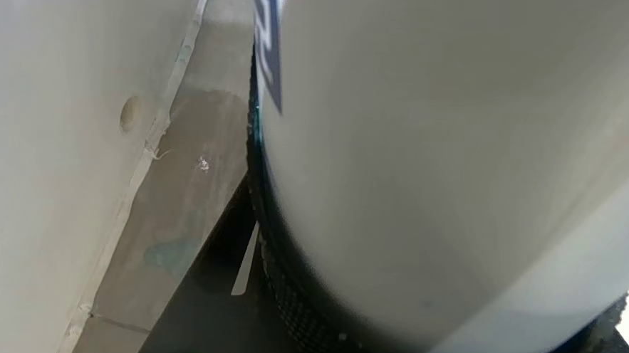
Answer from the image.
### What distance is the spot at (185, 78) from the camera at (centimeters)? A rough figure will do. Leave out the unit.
27

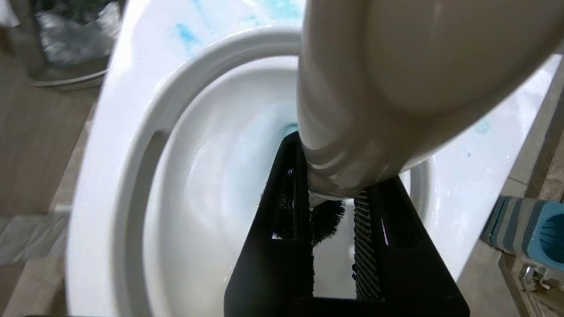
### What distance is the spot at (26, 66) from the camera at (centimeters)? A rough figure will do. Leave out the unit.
46

